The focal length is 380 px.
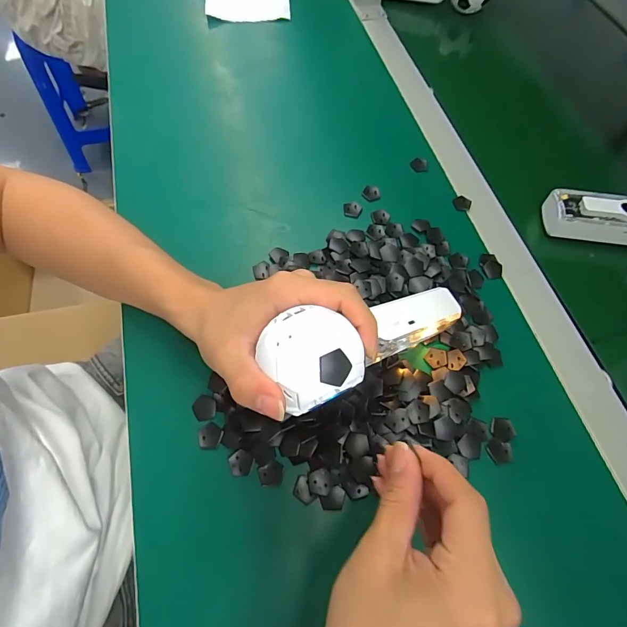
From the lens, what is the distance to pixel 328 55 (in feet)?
1.618

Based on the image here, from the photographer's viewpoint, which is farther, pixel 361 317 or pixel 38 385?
pixel 38 385

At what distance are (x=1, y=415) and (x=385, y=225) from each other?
347mm

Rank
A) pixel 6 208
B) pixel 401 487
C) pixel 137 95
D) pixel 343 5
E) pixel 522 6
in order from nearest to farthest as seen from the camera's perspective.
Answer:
1. pixel 401 487
2. pixel 6 208
3. pixel 137 95
4. pixel 343 5
5. pixel 522 6

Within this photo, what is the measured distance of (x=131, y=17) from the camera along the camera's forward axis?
1.745 ft

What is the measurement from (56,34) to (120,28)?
2.169 feet

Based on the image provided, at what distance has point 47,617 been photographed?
246 mm

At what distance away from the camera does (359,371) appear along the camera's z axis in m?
0.209

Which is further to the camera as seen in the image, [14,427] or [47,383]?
[47,383]

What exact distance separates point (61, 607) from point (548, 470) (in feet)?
1.167

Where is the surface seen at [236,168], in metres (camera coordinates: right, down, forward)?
(-0.084, -0.159, 0.415)

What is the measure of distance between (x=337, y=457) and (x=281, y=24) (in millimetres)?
571

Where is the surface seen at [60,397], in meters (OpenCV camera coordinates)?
(-0.276, 0.091, 0.412)

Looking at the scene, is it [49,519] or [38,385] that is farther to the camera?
[38,385]

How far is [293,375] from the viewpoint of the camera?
198 mm

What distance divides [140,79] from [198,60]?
0.076 m

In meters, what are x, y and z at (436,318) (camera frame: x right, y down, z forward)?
(0.090, 0.004, 0.278)

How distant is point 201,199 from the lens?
39.9 centimetres

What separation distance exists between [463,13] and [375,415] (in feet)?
2.031

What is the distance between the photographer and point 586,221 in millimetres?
364

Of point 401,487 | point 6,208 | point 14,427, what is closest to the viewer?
point 401,487

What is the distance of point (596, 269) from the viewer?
0.428 meters

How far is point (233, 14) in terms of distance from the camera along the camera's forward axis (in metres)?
0.533
